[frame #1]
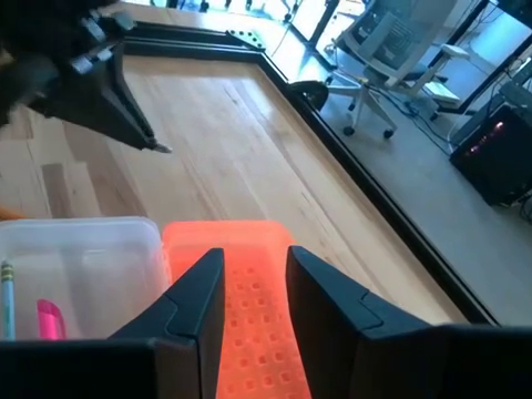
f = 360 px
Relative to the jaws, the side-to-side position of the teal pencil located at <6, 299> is 17.0 cm to the left.
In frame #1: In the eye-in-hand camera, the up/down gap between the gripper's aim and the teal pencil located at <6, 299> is 10.7 cm down.
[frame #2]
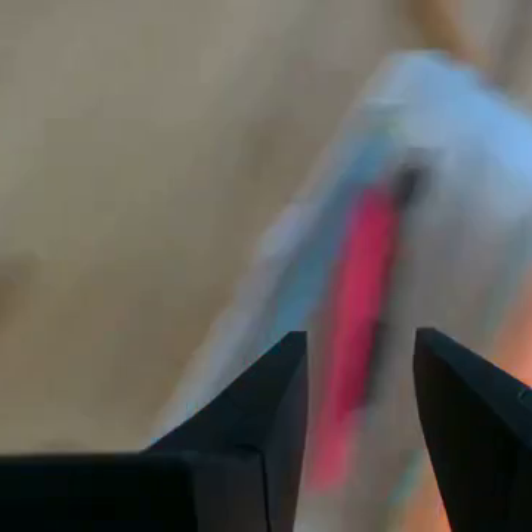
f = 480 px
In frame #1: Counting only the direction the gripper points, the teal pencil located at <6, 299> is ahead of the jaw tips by 12.6 cm.
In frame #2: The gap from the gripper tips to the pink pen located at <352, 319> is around 11.5 cm.
